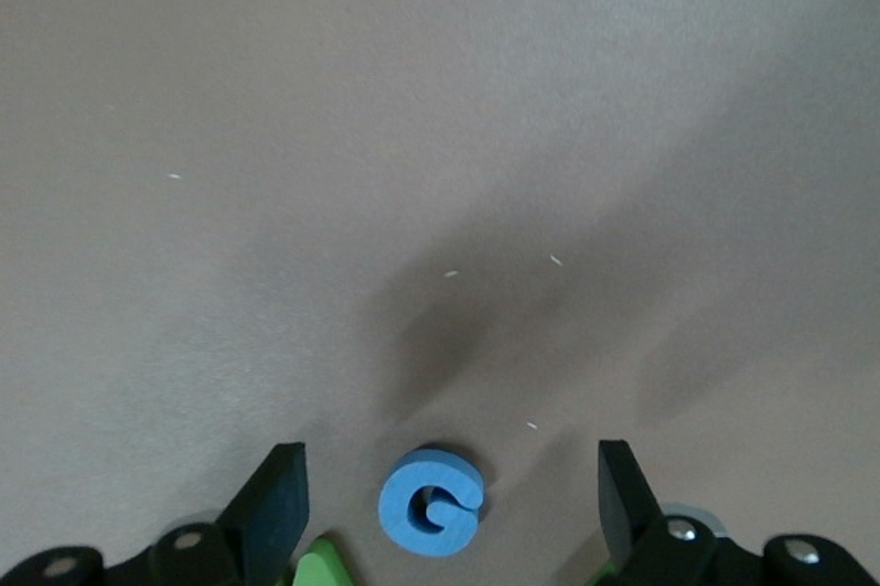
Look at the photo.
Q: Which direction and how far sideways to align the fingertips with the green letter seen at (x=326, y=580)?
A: I'd say 4.1 centimetres to the left.
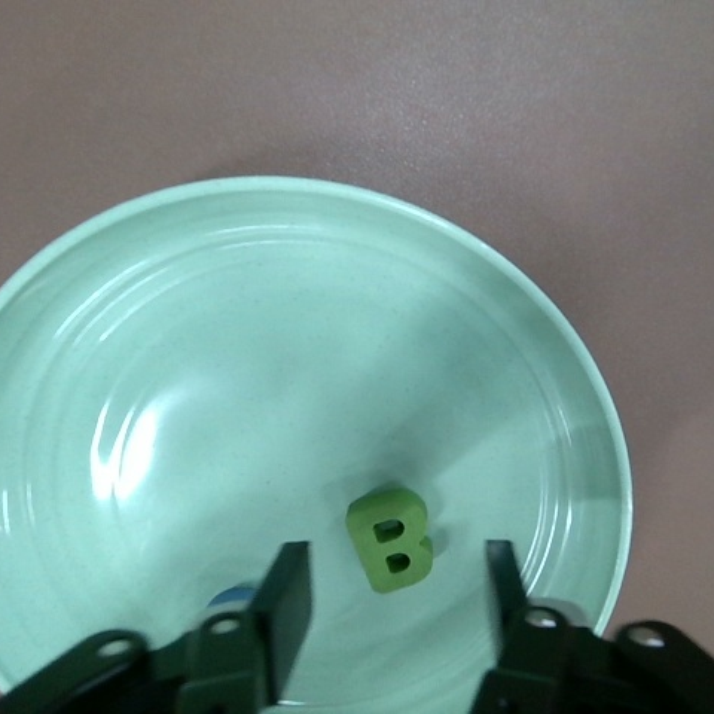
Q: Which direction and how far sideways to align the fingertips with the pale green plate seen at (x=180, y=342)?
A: I'd say 6.4 centimetres to the left.
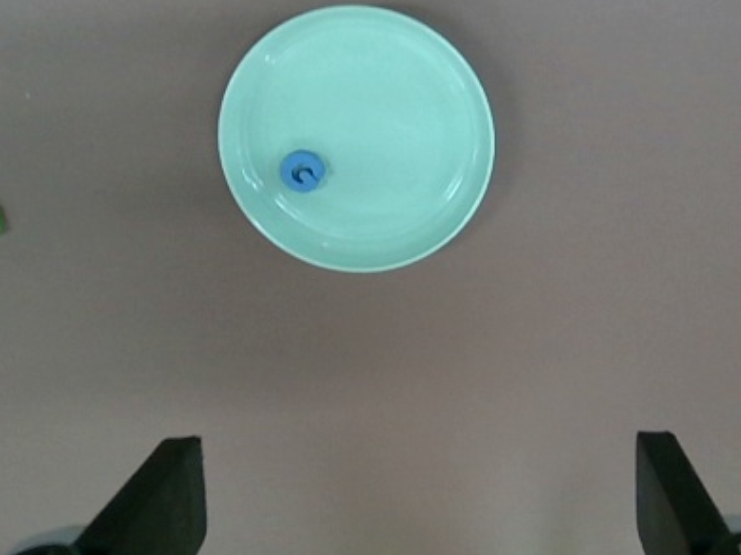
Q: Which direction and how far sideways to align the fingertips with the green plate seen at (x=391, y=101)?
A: I'd say 4.2 centimetres to the left.
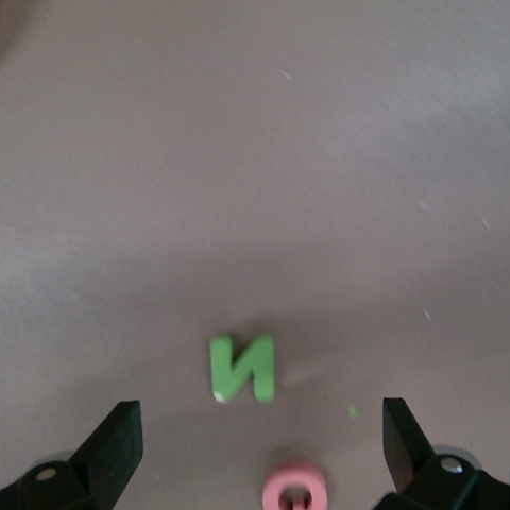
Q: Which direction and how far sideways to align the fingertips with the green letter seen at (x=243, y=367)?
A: I'd say 1.1 centimetres to the left.
